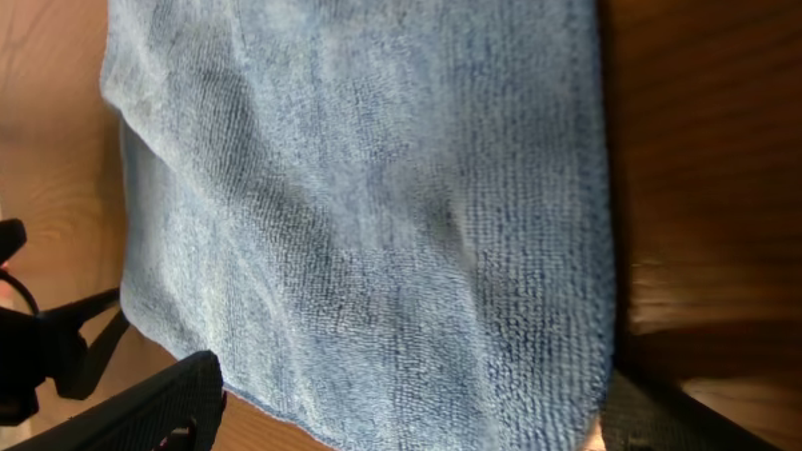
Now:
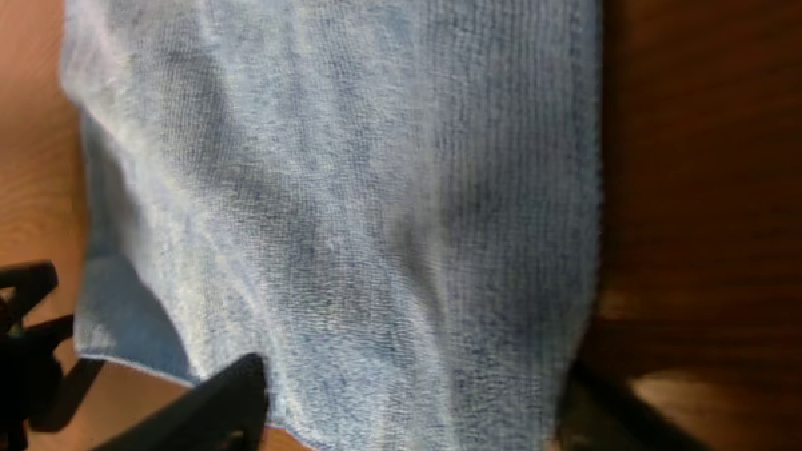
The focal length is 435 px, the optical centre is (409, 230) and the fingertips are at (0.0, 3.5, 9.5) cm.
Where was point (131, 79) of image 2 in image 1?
[167, 95]
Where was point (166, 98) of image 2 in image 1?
[198, 113]
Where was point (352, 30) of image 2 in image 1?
[375, 62]
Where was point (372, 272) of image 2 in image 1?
[383, 281]
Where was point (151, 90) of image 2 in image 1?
[185, 105]
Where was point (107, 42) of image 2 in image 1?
[145, 59]
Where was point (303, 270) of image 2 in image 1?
[318, 276]
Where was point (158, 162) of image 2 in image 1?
[188, 171]
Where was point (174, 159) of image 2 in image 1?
[203, 170]
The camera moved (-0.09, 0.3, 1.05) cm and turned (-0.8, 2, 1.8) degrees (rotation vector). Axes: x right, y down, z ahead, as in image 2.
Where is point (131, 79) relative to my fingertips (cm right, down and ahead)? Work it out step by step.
Same point in image 1: (167, 95)
Lens distortion: small, but the point shifts too little to triangulate reliably
Depth ≈ 18.7 cm
Right of the camera ≈ -12.1 cm
Down from the camera ≈ -6.6 cm
From the fingertips = (right, down, depth) - fingertips = (-12.1, -6.6, 18.7) - (0.0, 3.5, 9.5) = (-12.1, -10.1, 9.2) cm
Would the fingertips close on that exact spot? no
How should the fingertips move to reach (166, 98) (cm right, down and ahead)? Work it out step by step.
Same point in image 1: (198, 113)
Lens distortion: small, but the point shifts too little to triangulate reliably
Depth ≈ 17.5 cm
Right of the camera ≈ -9.9 cm
Down from the camera ≈ -5.4 cm
From the fingertips = (right, down, depth) - fingertips = (-9.9, -5.4, 17.5) - (0.0, 3.5, 9.5) = (-9.9, -8.9, 8.0) cm
Would the fingertips close on that exact spot? no
